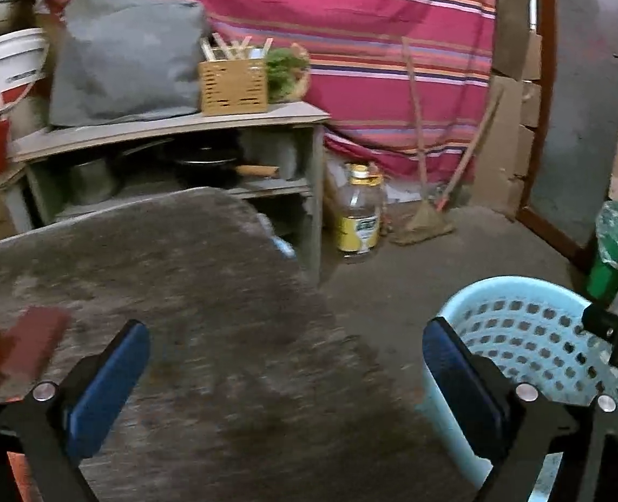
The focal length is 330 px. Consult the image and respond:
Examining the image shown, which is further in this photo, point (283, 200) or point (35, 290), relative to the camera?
point (283, 200)

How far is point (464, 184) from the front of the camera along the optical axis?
152.5 centimetres

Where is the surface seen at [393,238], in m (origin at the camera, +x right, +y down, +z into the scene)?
(0.336, -0.048, 1.306)

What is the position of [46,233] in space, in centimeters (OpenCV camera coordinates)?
(-35.2, -1.8, 35.0)

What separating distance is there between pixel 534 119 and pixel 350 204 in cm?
104.1

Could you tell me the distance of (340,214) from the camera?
3.687 feet

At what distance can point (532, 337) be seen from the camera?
317 mm

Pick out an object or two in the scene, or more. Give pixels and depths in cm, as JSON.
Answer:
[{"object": "table", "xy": [229, 317], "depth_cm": 26.6}]

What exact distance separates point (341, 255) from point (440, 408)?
102.1cm

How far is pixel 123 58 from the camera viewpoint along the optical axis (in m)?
0.600

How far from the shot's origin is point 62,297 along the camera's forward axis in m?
0.268

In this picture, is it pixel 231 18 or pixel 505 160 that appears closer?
pixel 231 18

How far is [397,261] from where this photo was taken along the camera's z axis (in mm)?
1196

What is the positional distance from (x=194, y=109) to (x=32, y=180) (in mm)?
452

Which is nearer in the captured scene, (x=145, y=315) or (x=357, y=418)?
(x=357, y=418)

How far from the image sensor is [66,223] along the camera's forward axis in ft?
1.231

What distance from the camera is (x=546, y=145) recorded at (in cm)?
121.5

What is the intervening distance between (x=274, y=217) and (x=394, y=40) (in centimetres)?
82.7
